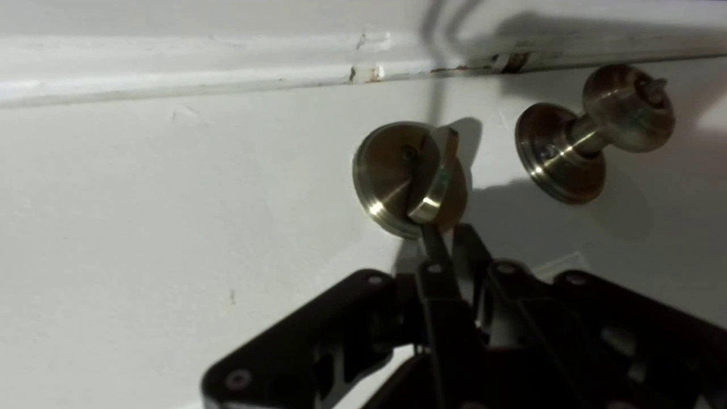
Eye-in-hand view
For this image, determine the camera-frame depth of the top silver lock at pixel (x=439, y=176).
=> 18.8 centimetres
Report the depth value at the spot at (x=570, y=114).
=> 26.4 centimetres
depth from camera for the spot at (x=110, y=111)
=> 21.0 centimetres
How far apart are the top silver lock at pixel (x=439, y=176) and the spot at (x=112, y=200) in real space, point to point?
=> 15.1 centimetres
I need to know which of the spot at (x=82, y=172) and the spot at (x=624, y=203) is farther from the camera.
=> the spot at (x=624, y=203)
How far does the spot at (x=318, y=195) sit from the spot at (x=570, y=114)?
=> 17.0 centimetres
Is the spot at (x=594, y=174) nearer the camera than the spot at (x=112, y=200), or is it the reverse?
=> the spot at (x=112, y=200)
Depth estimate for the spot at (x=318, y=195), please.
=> 21.7 centimetres
